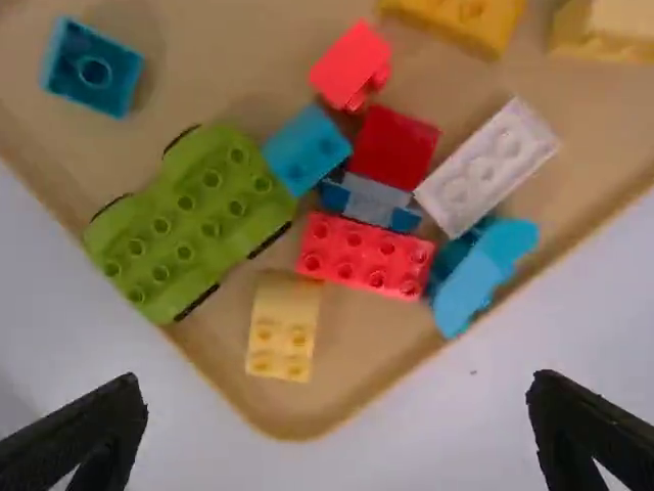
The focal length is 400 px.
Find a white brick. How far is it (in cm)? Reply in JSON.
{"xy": [487, 169], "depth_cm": 18.5}
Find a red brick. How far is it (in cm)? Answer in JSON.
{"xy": [365, 258], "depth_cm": 19.5}
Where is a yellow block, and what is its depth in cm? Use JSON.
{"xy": [283, 332], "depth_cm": 19.5}
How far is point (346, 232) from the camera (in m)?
0.193
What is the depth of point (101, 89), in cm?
17.9
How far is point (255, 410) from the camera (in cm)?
21.6
